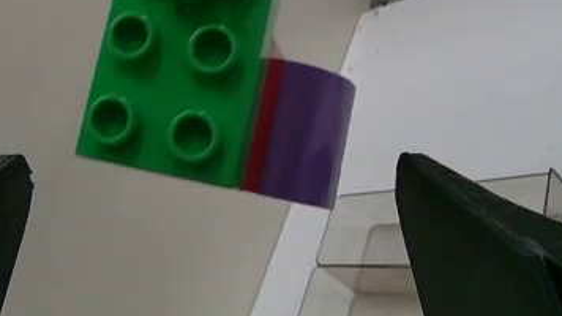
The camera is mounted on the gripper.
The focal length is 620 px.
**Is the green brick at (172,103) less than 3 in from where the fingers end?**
Yes.

